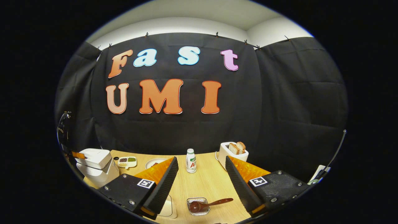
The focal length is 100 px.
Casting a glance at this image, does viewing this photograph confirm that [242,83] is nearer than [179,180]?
No

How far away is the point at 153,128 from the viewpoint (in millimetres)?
801

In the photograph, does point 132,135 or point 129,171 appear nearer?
point 129,171

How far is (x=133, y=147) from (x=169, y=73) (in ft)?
2.87

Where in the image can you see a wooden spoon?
(198, 206)

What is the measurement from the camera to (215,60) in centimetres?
82.1

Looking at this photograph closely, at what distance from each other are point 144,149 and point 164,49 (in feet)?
3.62

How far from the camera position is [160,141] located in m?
0.83

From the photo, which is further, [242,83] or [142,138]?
[242,83]

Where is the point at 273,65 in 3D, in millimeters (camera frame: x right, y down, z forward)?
(804, -599, 749)

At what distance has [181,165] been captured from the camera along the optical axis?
0.61 metres

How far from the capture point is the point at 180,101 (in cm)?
81.3

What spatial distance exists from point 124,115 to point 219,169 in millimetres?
949

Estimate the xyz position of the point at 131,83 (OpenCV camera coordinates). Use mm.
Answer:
(-632, -316, 696)

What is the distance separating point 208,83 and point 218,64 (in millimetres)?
253

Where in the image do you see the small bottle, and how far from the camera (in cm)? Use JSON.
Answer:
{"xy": [191, 160], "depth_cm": 50.0}

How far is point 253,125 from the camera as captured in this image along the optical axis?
3.274 feet

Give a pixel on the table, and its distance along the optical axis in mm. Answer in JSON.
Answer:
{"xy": [202, 183], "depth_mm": 415}

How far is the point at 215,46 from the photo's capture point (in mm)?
799

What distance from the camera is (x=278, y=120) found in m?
0.75
